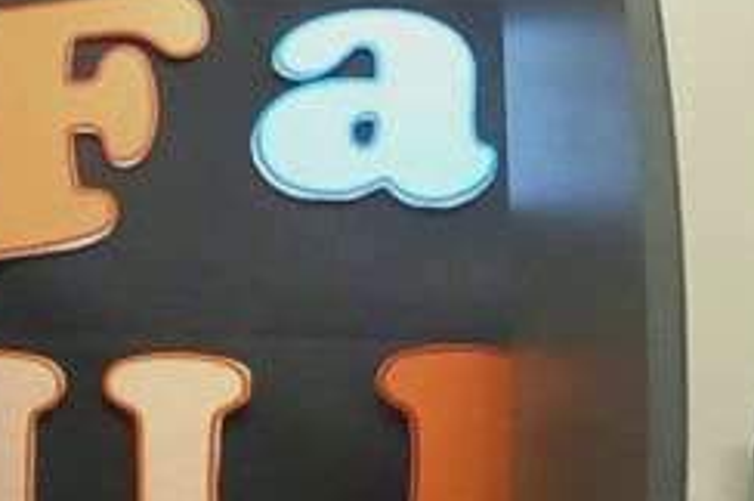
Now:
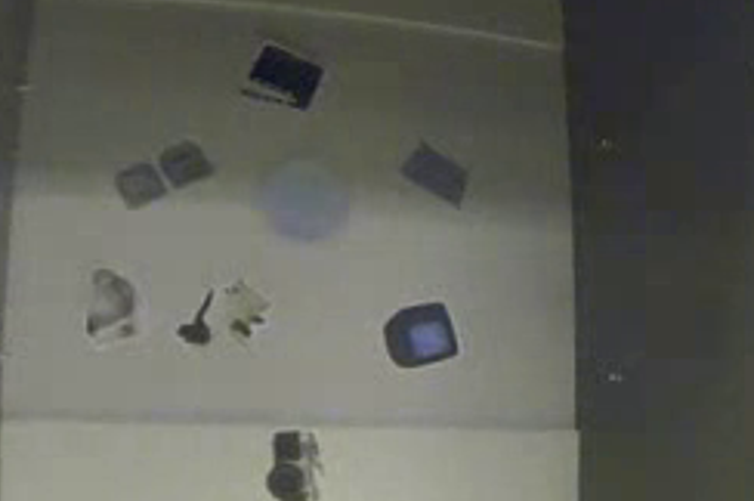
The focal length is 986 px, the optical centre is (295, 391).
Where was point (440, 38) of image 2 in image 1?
out of view
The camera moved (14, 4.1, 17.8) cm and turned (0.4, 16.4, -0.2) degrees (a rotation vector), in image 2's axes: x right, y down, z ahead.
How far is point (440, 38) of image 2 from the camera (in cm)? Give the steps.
Same point in image 1: out of view, so can't triangulate
Estimated depth ~ 63.3 cm
